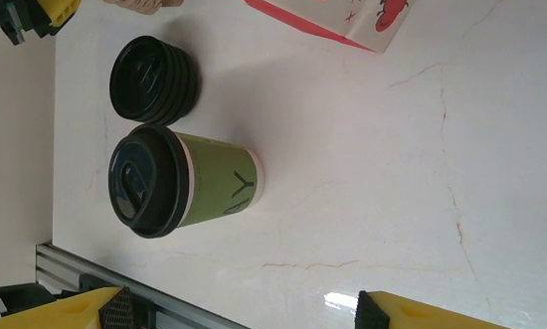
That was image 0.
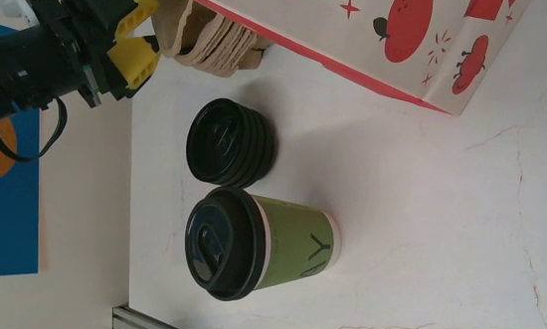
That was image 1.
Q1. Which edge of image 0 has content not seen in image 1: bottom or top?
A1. bottom

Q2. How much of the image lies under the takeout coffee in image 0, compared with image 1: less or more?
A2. more

